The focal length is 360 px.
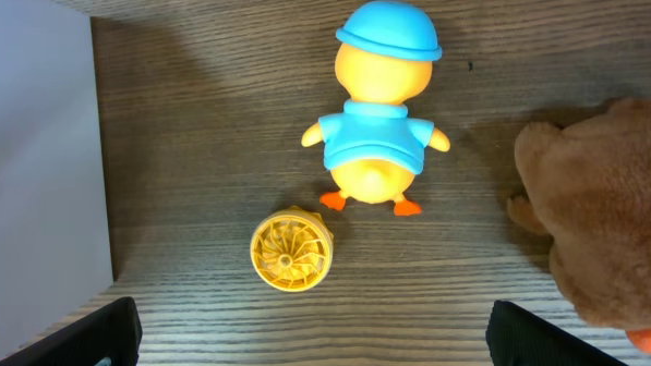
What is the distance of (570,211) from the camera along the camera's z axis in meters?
0.164

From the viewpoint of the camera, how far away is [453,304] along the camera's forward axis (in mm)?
236

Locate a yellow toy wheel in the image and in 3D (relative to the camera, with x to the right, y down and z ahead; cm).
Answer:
[292, 251], at (-2.0, 4.2, 21.6)

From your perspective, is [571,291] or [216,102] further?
[216,102]

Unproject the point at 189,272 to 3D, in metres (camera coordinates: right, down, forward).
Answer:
(-0.099, 0.065, 0.252)

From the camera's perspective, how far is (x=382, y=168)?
0.178 m

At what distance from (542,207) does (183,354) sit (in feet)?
0.861

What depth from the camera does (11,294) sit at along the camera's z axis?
17.0cm

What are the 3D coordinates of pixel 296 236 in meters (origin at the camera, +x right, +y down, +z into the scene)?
(-0.018, 0.033, 0.215)

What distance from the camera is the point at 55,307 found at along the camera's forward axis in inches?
7.77

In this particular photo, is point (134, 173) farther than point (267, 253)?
Yes

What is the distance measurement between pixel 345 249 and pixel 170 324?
5.74 inches

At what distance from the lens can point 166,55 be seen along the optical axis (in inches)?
8.89

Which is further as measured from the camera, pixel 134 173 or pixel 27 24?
pixel 134 173

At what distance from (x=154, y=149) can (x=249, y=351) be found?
0.161 m

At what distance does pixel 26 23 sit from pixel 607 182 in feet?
0.931

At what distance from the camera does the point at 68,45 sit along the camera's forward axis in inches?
8.05

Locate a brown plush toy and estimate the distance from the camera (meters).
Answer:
(603, 221), 0.153 meters

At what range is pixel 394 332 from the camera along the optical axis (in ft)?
0.799
